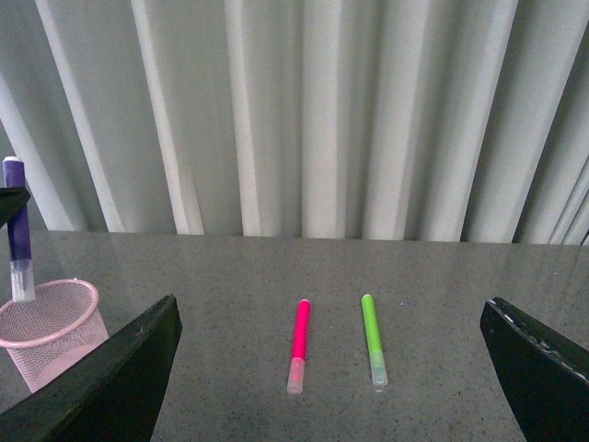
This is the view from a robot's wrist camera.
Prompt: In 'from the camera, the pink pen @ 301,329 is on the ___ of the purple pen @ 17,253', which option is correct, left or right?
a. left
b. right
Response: b

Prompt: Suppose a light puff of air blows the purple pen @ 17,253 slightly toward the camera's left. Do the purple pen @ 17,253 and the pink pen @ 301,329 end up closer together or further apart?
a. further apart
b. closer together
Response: a

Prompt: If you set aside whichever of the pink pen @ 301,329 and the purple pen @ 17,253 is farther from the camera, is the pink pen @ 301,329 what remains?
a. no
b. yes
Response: a

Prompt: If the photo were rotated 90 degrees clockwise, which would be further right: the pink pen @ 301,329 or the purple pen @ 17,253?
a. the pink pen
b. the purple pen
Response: b

